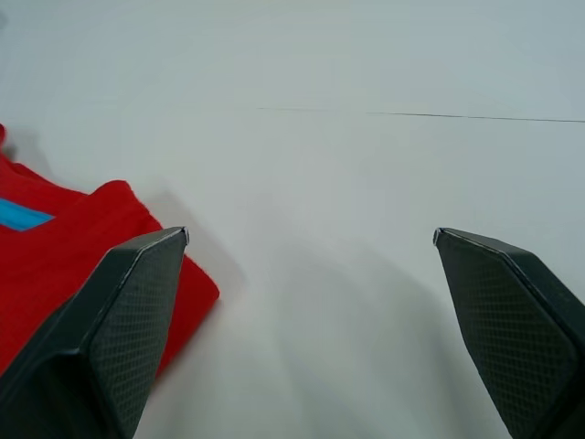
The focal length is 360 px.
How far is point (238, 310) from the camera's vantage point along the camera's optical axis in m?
0.133

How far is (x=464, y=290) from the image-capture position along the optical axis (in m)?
0.086

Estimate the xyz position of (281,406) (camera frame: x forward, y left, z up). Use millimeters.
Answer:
(110, 4, -58)

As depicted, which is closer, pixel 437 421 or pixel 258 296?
pixel 437 421

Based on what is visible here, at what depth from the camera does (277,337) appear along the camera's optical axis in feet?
0.409

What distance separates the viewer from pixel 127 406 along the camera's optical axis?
0.064 meters

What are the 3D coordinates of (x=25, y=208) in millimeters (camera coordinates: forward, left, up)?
(169, 128, 4)

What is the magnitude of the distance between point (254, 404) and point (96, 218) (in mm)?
94

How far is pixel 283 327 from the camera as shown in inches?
4.98

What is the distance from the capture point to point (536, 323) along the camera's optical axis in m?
0.061

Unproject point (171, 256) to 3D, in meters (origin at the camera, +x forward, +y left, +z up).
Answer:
(0.089, 0.030, -0.010)

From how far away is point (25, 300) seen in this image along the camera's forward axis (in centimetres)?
13.3

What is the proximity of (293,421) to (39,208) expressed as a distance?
15.4 centimetres

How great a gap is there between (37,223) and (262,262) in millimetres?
107

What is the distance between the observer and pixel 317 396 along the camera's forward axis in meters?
0.110

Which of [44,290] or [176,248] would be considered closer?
[176,248]

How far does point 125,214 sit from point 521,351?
0.138 m

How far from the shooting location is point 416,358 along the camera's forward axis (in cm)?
10.8

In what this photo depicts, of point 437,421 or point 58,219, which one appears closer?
point 437,421

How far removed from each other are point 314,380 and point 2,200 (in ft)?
0.556

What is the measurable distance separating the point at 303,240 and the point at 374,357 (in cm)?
5.5
